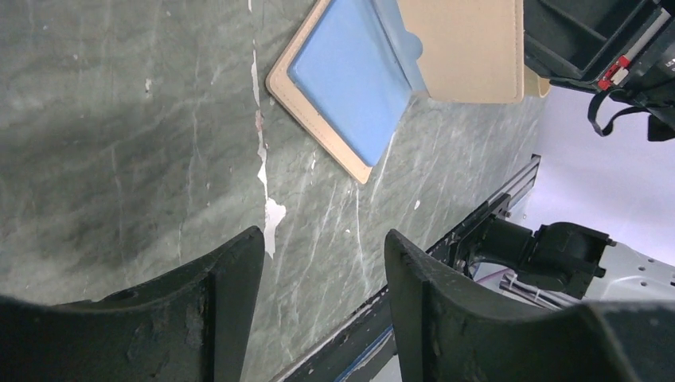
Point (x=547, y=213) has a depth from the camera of 28.4 in.
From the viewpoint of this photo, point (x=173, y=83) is 5.3 in away.
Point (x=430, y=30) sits 7.5 in from the camera.
